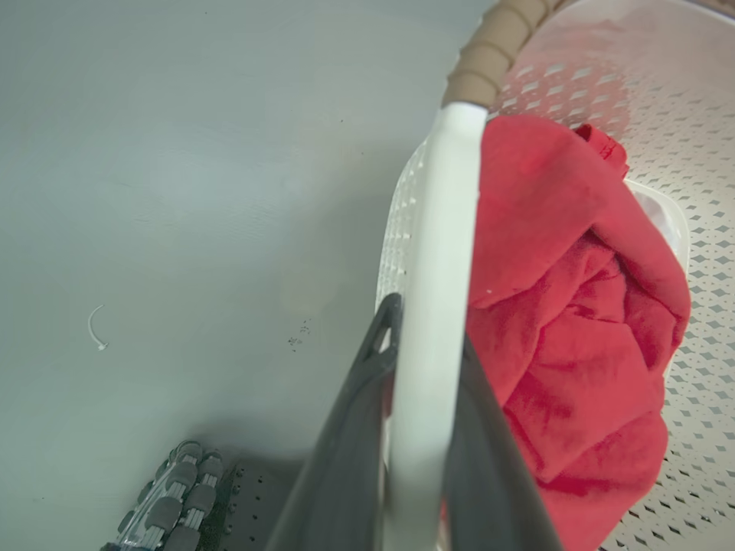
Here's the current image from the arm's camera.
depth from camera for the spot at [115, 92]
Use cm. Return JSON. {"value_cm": 31.4}
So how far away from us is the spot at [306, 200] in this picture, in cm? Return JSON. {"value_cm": 35.9}
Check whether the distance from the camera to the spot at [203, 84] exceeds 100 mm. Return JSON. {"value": true}
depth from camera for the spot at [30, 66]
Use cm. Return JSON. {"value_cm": 29.8}
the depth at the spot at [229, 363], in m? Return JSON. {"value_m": 0.358}
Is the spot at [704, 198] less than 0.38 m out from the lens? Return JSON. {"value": true}
